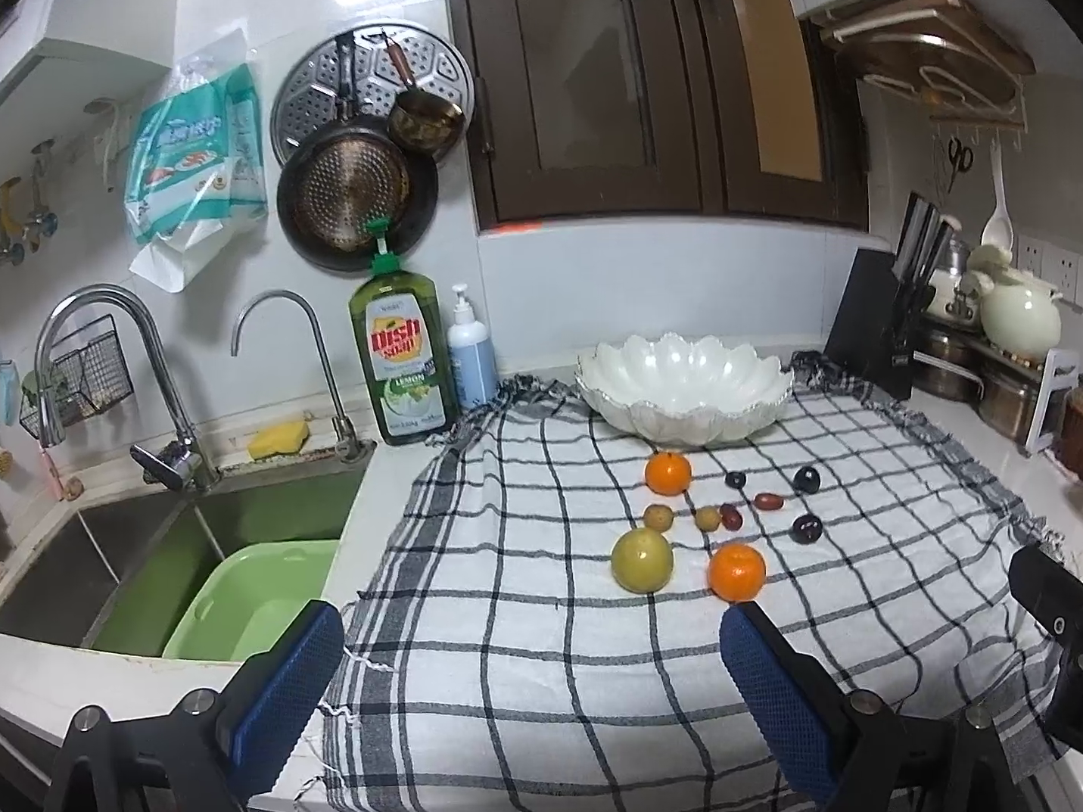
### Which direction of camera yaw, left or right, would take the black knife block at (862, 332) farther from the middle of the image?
left

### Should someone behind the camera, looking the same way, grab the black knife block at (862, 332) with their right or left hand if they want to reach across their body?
left

